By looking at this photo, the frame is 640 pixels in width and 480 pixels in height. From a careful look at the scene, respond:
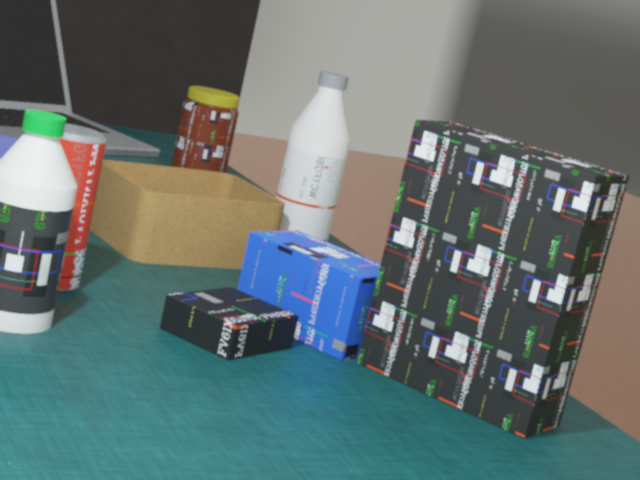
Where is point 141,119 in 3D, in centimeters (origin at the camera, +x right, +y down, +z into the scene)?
(-37.3, -25.2, 276.3)

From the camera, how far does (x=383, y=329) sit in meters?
1.07

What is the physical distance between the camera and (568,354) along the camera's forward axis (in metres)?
1.01

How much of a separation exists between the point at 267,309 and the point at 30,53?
943 millimetres

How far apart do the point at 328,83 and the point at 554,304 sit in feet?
1.45

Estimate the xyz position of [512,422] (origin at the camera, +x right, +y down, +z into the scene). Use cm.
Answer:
(14.6, 13.9, 100.4)

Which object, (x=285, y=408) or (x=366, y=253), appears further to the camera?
(x=366, y=253)

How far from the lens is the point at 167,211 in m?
1.24

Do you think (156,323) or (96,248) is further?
(96,248)

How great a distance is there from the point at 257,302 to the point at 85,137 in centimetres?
19.3

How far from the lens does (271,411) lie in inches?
36.78

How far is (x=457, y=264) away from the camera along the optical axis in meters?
1.03

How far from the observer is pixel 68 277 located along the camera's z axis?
42.81 inches

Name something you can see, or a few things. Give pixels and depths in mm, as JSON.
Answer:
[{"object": "bottle", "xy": [34, 223], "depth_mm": 956}, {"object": "box", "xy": [228, 322], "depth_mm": 1019}]

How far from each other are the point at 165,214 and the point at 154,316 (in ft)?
0.57

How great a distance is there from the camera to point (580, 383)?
3.51 meters

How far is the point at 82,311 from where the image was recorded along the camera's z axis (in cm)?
105.9

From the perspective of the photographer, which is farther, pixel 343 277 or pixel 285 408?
pixel 343 277
